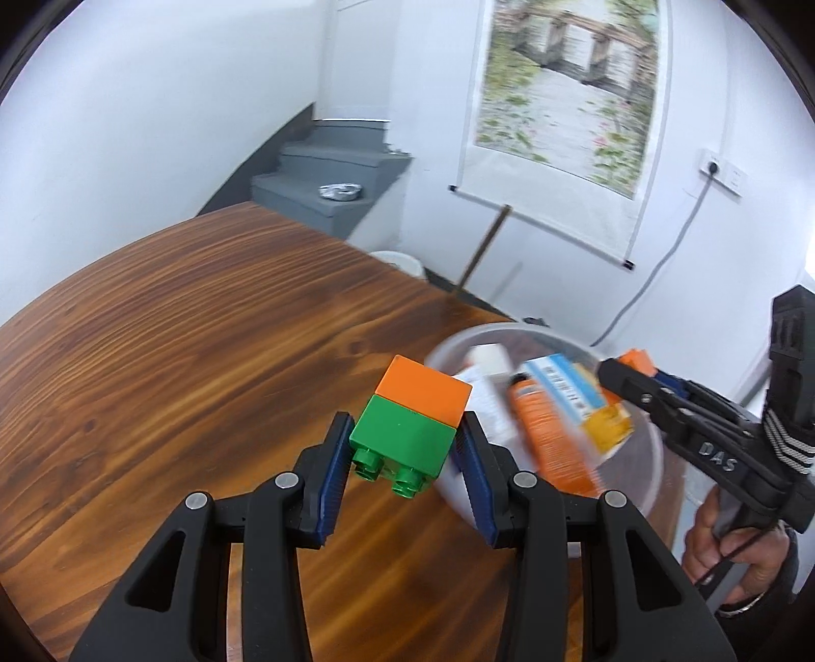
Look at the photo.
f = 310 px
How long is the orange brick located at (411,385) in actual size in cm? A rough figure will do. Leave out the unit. 3
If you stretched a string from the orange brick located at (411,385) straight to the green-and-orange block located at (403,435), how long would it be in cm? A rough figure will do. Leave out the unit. 2
